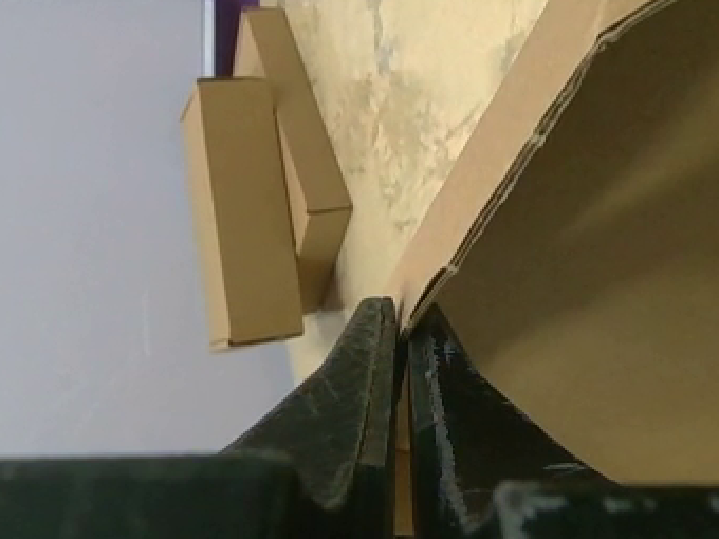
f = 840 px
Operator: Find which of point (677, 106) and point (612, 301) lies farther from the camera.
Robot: point (612, 301)
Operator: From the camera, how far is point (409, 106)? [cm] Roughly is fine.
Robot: 44
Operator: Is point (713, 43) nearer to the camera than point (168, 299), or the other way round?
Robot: point (713, 43)
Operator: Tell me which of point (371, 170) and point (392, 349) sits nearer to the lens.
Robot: point (392, 349)
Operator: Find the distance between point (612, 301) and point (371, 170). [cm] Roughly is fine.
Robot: 36
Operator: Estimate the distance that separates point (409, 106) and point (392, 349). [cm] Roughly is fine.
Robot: 33
